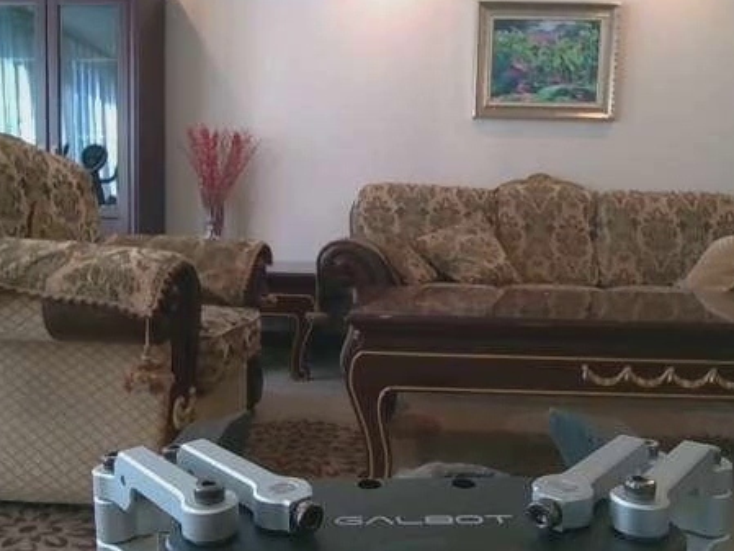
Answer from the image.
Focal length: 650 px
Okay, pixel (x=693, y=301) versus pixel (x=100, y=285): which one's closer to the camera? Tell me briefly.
Pretty sure it's pixel (x=100, y=285).

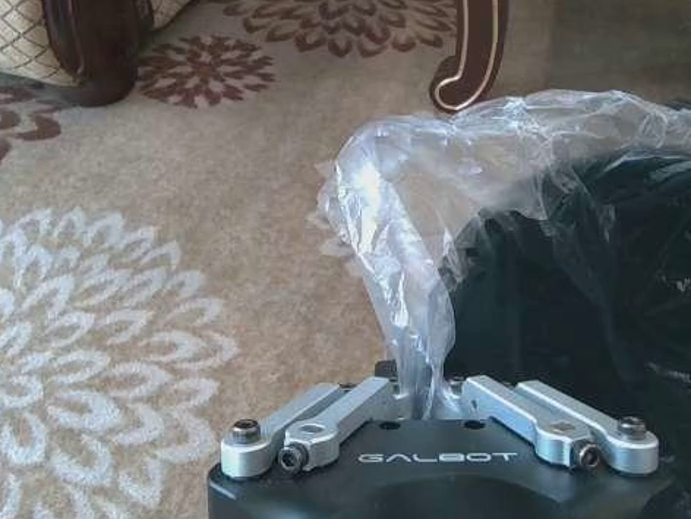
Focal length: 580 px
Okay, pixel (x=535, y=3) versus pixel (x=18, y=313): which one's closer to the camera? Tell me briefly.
Pretty sure it's pixel (x=18, y=313).

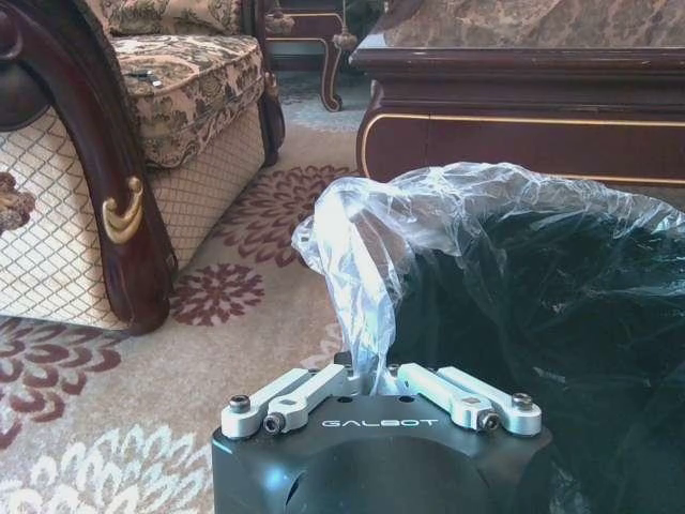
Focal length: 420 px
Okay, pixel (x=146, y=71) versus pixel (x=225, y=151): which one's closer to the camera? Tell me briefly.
Pretty sure it's pixel (x=146, y=71).

